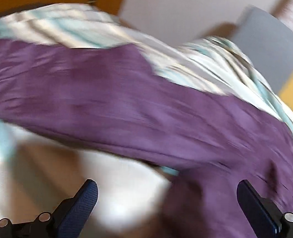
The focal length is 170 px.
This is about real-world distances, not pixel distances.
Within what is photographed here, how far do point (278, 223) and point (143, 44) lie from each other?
1.157ft

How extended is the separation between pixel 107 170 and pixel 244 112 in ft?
0.70

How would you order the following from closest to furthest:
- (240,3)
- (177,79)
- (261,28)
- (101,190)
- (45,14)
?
(101,190)
(177,79)
(45,14)
(261,28)
(240,3)

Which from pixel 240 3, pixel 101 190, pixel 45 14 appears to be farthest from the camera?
pixel 240 3

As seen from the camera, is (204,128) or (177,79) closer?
(204,128)

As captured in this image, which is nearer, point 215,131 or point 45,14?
point 215,131

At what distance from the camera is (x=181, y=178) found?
141mm

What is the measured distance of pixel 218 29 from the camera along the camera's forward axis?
0.98 meters

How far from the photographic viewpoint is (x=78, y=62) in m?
0.17

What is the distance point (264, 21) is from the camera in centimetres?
60.0

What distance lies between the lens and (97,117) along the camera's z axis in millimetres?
135

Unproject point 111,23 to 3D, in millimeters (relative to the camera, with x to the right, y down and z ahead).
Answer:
(-90, -231, 363)

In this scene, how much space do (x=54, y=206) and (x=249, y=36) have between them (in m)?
0.93

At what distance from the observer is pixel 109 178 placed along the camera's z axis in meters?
0.13

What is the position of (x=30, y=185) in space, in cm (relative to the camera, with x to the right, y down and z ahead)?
(-9.2, 4.7, 10.2)

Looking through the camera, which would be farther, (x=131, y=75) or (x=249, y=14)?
(x=249, y=14)

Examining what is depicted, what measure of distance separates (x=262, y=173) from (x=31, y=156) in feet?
0.83

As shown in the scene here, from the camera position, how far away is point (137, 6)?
47.71 inches

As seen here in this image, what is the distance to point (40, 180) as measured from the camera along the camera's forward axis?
108 mm

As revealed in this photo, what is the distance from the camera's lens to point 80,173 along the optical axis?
125 mm

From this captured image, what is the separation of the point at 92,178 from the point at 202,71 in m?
0.30

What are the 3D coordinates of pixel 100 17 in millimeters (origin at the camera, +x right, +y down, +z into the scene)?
(-125, -261, 373)

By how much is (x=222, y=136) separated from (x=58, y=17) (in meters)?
0.42
